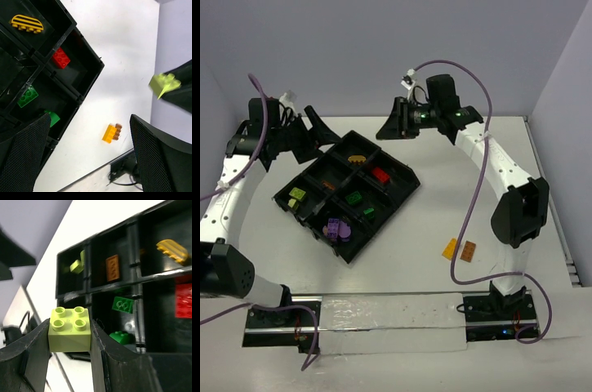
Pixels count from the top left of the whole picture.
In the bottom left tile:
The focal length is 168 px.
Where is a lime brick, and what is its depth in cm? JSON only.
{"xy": [69, 333], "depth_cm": 12.6}
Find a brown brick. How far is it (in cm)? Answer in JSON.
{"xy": [112, 267], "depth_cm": 43.7}
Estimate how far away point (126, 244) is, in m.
0.426
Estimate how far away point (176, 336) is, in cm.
32.9
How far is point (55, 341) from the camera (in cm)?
12.8
